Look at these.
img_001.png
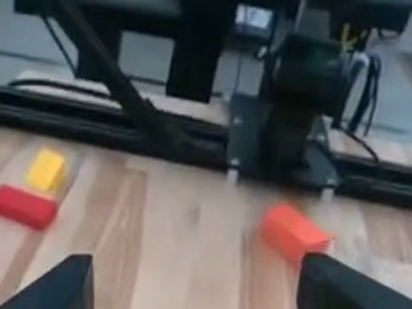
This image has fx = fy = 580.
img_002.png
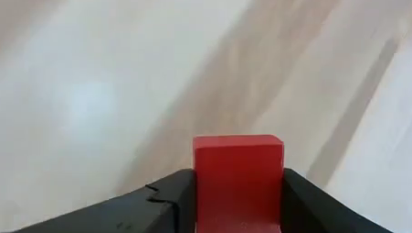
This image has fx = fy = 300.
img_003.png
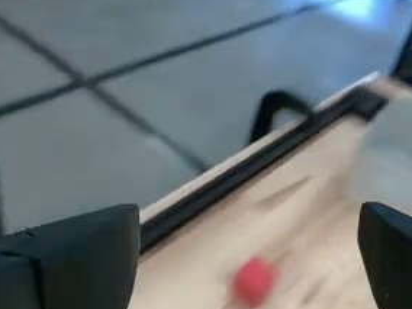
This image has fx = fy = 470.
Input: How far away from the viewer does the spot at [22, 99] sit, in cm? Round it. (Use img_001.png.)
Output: The camera depth at the spot at [22, 99] is 70cm.
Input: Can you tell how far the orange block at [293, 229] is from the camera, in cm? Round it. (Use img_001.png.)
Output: The camera sees the orange block at [293, 229] at a depth of 55cm.
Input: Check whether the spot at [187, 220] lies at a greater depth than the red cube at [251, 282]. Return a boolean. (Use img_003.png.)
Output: true
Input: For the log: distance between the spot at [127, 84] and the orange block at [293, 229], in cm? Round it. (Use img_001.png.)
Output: The segment joining the spot at [127, 84] and the orange block at [293, 229] has a length of 25cm.
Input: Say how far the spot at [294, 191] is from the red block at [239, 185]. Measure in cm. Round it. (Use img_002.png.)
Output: The direct distance between the spot at [294, 191] and the red block at [239, 185] works out to 2cm.
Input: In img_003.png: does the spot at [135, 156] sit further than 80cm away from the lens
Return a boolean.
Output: true
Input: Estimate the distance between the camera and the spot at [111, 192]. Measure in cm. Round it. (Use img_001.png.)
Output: The z-distance from the camera to the spot at [111, 192] is 59cm.
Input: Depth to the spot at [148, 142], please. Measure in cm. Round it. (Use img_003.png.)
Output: The spot at [148, 142] has a depth from the camera of 206cm.
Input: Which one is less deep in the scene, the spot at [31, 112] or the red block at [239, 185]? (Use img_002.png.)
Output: Of the spot at [31, 112] and the red block at [239, 185], nearest the camera position is the red block at [239, 185].
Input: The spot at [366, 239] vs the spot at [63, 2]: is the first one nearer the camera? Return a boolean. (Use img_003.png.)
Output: true
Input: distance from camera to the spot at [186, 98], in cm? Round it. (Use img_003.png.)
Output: The distance between the lens and the spot at [186, 98] is 240cm.
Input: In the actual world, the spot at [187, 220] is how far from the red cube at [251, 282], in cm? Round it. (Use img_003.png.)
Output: The real-world distance between the spot at [187, 220] and the red cube at [251, 282] is approximately 11cm.
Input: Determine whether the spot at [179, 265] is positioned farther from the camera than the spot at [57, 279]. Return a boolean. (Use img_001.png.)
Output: true
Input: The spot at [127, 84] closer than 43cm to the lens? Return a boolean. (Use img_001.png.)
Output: false
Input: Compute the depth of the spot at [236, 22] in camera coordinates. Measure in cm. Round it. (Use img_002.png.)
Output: The spot at [236, 22] is at a depth of 20cm.
